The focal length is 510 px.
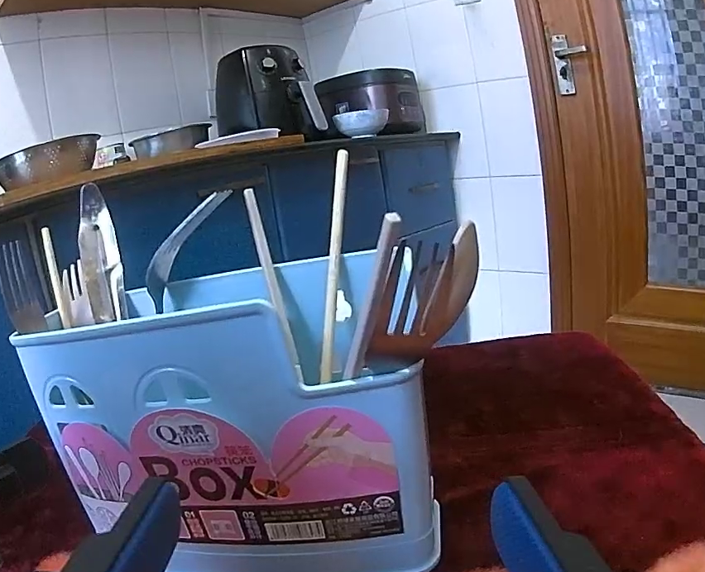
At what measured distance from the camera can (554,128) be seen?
1.343m

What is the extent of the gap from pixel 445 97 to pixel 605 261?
700 millimetres

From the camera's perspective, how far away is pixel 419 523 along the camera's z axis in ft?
0.676

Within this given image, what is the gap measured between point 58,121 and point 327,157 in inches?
26.74

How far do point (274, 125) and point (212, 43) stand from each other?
1.625 feet

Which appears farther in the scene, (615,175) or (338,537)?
(615,175)

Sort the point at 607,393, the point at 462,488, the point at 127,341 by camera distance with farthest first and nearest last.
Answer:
the point at 607,393 > the point at 462,488 > the point at 127,341

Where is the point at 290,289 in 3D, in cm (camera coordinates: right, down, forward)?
(-3.0, 0.2, 24.1)

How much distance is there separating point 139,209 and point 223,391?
2.099 ft

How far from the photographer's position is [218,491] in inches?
7.89

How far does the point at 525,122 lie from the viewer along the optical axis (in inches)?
55.14

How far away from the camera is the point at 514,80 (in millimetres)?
1376

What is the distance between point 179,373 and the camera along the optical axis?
0.187 m

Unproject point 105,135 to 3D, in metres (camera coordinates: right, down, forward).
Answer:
(-0.632, -0.409, 1.173)

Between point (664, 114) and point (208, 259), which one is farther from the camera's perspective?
point (664, 114)

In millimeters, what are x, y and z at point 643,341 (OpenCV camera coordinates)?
(868, 141, 1331)

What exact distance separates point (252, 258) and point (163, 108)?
683 mm

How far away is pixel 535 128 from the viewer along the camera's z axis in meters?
1.384

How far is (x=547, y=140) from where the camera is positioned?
53.72 inches

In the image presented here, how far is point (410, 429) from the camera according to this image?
0.194 meters

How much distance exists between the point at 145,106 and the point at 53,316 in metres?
1.208

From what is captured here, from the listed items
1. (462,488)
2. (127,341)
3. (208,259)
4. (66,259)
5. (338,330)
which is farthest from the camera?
(208,259)

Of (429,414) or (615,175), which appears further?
(615,175)
